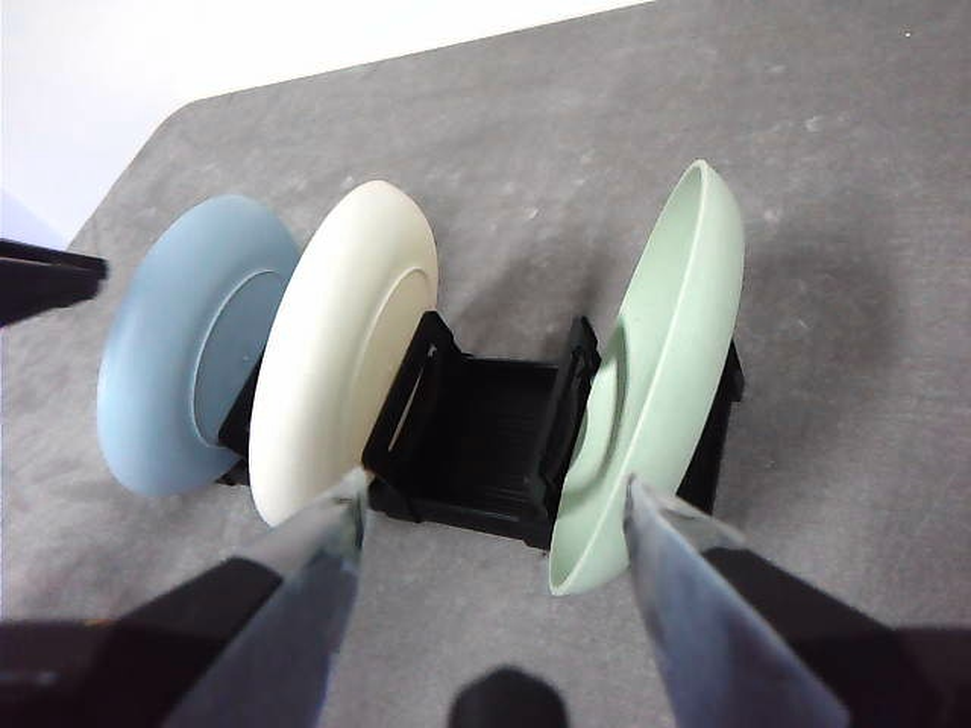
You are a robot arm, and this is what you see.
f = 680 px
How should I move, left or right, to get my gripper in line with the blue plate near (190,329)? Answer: left
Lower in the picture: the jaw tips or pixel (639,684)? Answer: pixel (639,684)
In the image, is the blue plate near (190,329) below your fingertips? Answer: no
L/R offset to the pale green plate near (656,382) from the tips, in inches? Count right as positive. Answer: +2.0
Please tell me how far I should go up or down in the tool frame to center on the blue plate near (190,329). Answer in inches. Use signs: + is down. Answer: +1.9
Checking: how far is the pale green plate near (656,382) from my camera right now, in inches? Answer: 8.4
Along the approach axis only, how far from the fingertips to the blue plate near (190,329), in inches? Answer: 9.7
